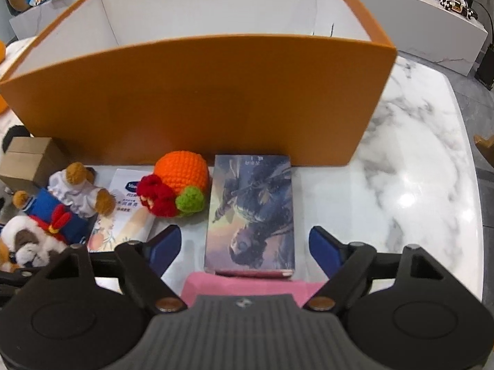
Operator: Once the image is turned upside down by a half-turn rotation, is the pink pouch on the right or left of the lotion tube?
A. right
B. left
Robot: B
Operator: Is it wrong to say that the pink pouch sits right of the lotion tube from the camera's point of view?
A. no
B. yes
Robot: A
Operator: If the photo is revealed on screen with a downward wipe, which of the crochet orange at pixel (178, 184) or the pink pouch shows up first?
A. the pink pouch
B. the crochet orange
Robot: B
